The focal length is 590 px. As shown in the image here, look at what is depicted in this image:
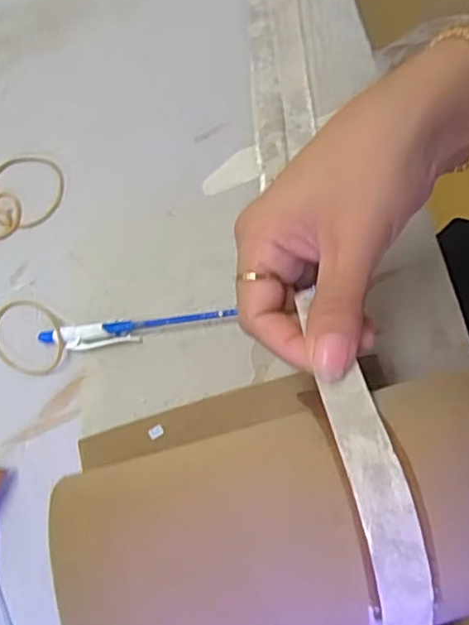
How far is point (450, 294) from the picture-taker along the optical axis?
14.26 inches

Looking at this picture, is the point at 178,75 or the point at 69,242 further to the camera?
the point at 178,75

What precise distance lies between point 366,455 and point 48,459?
0.605ft

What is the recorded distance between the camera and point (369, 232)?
0.242 metres

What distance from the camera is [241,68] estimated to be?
0.389 m

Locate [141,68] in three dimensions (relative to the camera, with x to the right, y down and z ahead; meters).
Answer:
(-0.061, -0.151, 0.388)

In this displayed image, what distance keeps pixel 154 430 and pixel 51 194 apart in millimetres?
158

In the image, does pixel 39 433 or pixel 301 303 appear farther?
pixel 39 433

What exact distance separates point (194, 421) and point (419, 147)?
0.168 meters

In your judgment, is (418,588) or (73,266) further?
(73,266)

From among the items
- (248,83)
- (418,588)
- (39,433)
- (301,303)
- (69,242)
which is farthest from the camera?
(248,83)

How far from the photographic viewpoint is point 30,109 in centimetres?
37.4

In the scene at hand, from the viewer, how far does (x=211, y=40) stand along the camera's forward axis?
394 millimetres

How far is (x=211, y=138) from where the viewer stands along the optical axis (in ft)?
1.245

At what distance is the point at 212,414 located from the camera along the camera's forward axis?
31.9 centimetres

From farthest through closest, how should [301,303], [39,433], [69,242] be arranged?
[69,242] → [39,433] → [301,303]

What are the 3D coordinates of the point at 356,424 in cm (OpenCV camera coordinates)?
(4.4, 4.2, 22.0)

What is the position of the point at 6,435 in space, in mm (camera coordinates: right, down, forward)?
(-128, 69, 314)

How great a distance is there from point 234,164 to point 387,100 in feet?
0.454

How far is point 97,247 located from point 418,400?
205mm

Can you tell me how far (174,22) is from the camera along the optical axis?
39.8cm

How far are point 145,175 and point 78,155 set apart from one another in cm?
4.3

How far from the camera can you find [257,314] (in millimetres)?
254
